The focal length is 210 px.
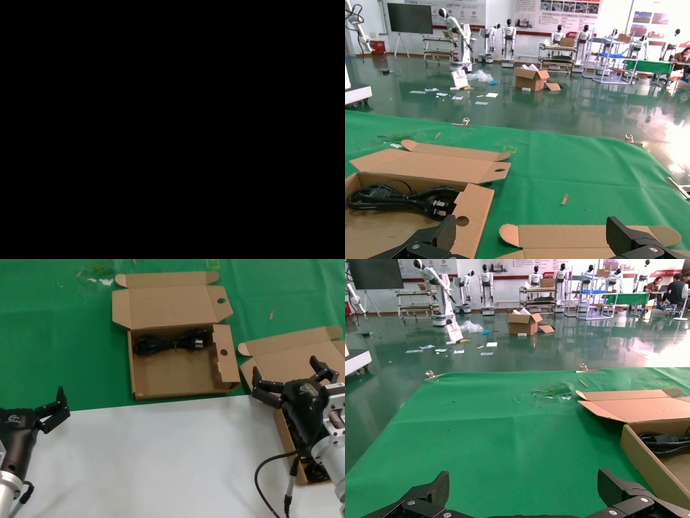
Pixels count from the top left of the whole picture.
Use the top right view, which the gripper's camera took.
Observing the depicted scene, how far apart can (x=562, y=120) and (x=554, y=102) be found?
69.8 centimetres

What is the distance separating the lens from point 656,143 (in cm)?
243.6

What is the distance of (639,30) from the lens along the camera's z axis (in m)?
4.953

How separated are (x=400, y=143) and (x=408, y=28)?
616.0 cm

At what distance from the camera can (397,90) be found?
139.14 inches

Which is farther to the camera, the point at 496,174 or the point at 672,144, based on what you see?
the point at 672,144

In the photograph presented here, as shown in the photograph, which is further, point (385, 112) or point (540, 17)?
point (540, 17)

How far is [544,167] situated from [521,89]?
3661 millimetres

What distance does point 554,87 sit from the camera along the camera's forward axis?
4190 millimetres

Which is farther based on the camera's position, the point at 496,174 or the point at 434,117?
the point at 434,117

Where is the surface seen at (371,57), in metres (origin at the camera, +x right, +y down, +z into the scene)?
(-4.020, -2.007, 5.709)

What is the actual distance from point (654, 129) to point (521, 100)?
6.546 feet

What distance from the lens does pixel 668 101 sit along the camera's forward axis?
3908mm

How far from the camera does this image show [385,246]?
31.8 cm

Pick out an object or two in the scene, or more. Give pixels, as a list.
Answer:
- cable (399, 197)

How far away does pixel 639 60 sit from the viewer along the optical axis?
14.715ft

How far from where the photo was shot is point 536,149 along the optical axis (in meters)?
0.634

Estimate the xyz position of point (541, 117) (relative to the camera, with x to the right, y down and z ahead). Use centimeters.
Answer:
(31.8, -18.1, 295.2)
